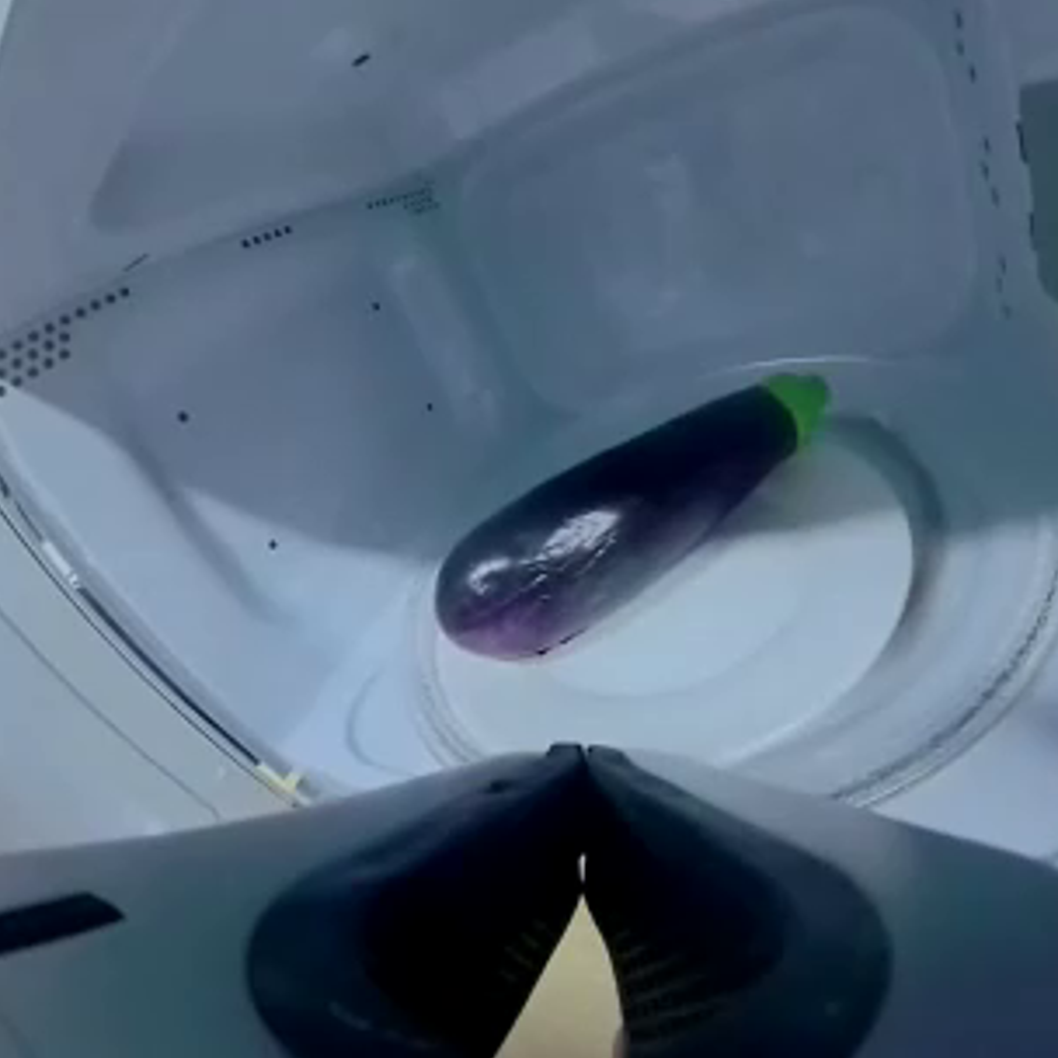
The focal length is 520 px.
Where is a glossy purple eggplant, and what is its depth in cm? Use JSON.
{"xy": [607, 520], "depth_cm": 16.0}
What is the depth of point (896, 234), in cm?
21.3
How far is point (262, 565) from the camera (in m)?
0.198
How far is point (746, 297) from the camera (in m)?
0.261
